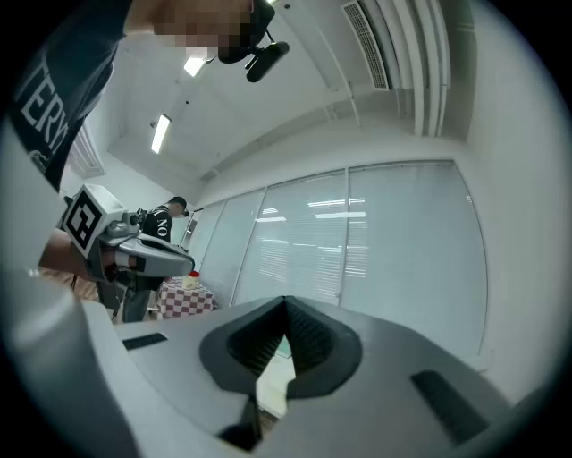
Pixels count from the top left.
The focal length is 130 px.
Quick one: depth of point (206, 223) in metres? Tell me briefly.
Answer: Depth: 2.49m.
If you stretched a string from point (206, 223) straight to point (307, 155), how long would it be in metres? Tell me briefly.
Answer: Straight line: 2.22m.
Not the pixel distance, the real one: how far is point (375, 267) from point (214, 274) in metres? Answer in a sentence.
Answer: They're about 1.84m apart.
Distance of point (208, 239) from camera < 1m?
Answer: no
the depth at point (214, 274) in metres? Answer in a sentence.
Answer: It's 1.66m away.
